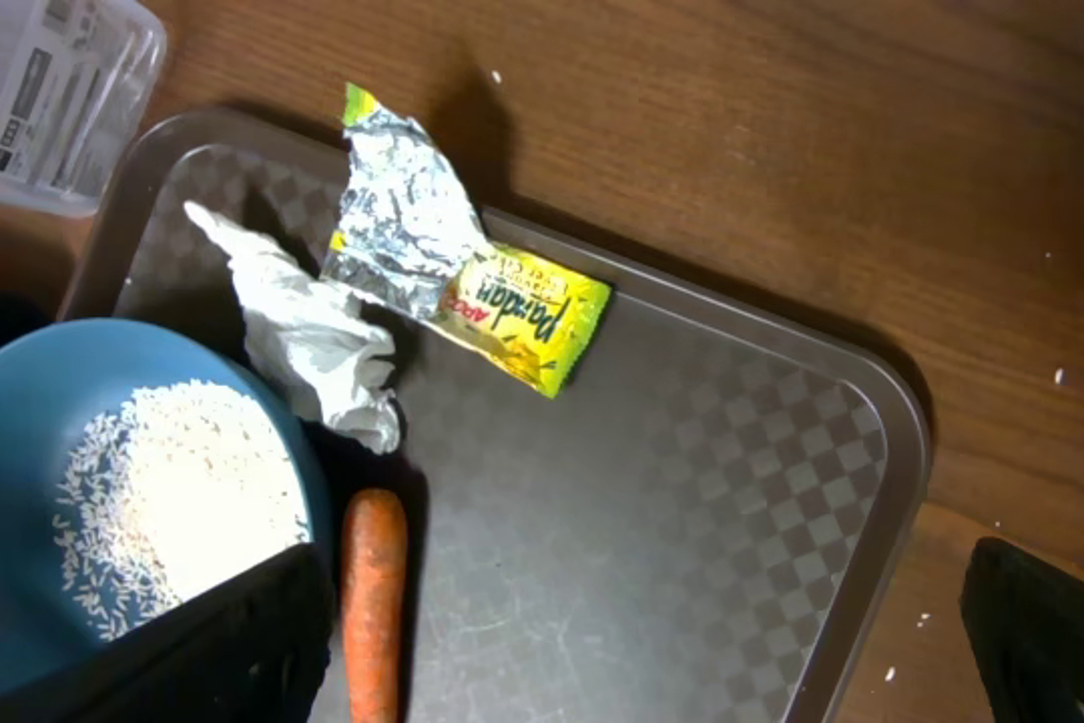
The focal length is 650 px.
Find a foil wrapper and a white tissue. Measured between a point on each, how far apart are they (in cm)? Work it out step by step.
Foil wrapper: at (408, 237), depth ≈ 29.0 cm
White tissue: at (314, 348), depth ≈ 29.0 cm
Difference across the image ≈ 6.5 cm
Depth difference = 29.0 − 29.0 = 0.0 cm
Distance = √(difference across the image² + depth difference²) = √(6.5² + 0.0²) = 6.5 cm
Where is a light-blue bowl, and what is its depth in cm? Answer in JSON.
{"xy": [73, 368], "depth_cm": 30.2}
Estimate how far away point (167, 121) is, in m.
0.321
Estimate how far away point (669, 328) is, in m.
0.298
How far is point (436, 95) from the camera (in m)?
0.318
